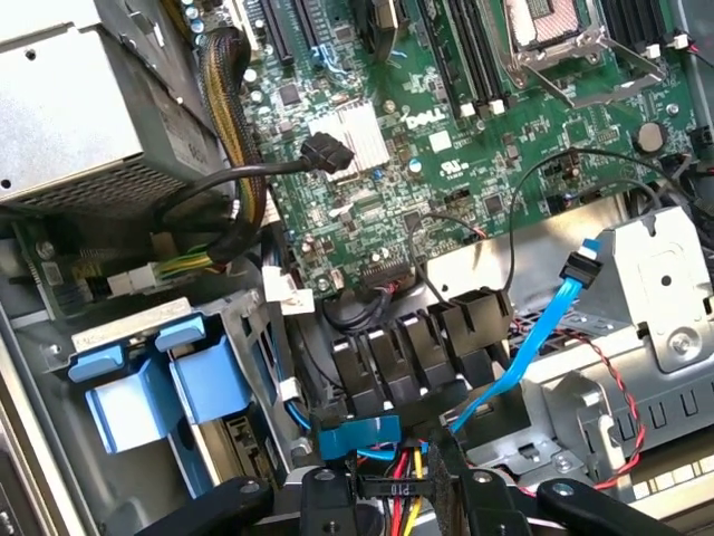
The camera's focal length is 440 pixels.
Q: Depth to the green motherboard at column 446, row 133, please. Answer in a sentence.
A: The picture puts the green motherboard at column 446, row 133 at a depth of 11.9 in.
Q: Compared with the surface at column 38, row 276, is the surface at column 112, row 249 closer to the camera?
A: No
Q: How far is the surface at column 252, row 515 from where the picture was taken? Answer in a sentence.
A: Measured from the camera, the surface at column 252, row 515 is 3.5 in away.
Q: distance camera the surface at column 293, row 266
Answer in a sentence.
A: In camera coordinates, the surface at column 293, row 266 has a depth of 11.5 in.
